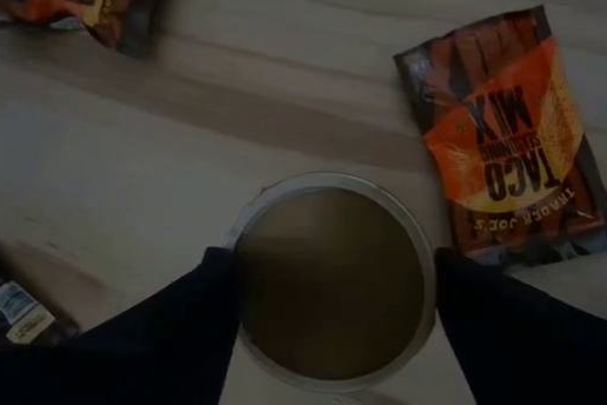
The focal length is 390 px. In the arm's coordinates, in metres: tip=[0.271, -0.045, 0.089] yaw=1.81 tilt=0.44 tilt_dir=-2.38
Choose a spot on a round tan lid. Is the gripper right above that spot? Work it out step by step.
Round tan lid: pixel (333, 274)
Going straight down, the gripper lands at: (344, 261)
Error right in the picture ≈ 0.000 m
Error up in the picture ≈ -0.001 m
Picture right, in the arm's axes = (cos(yaw), sin(yaw)) = (cos(1.81), sin(1.81)) = (-0.237, 0.972)
Picture up, in the arm's axes = (-sin(yaw), cos(yaw)) = (-0.972, -0.237)
Move = error right × picture right + error up × picture up = 0.000 × (-0.237, 0.972) + (-0.001) × (-0.972, -0.237) = (0.001, 0.000) m
Goal = tip + move = (0.271, -0.045) + (0.001, 0.000) = (0.272, -0.045) m
Length of the move = √(0.001² + 0.000²) = 0.001 m
Lined up (within 0.02 m)? 0.001 < 0.02, so yes
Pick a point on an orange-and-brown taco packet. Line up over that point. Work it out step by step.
Orange-and-brown taco packet: pixel (512, 146)
Going straight down, the gripper lands at: (344, 261)
Error right in the picture ≈ 0.068 m
Error up in the picture ≈ 0.044 m
Picture right, in the arm's axes = (cos(yaw), sin(yaw)) = (cos(1.81), sin(1.81)) = (-0.237, 0.972)
Picture up, in the arm's axes = (-sin(yaw), cos(yaw)) = (-0.972, -0.237)
Move = error right × picture right + error up × picture up = 0.068 × (-0.237, 0.972) + 0.044 × (-0.972, -0.237) = (-0.059, 0.056) m
Goal = tip + move = (0.271, -0.045) + (-0.059, 0.056) = (0.212, 0.011) m
Length of the move = √((-0.059)² + 0.056²) = 0.081 m
Already lined up (within 0.02 m)? 0.081 ≥ 0.02, so no
